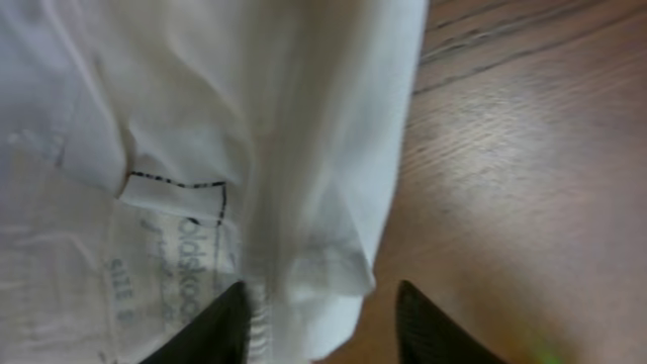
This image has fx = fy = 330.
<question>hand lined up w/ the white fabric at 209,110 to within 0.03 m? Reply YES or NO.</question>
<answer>NO</answer>
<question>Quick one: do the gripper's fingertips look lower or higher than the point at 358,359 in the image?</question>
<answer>higher</answer>
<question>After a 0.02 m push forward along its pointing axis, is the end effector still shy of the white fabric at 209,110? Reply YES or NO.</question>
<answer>YES</answer>
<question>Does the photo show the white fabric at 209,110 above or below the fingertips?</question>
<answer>above</answer>
